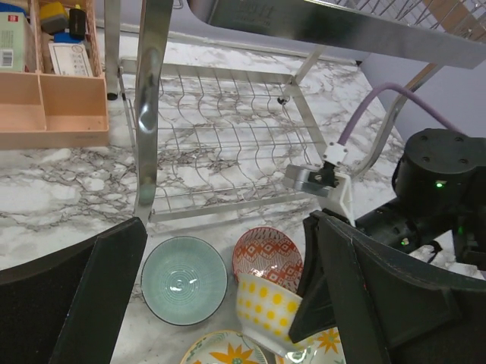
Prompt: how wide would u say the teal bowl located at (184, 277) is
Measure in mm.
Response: 111 millimetres

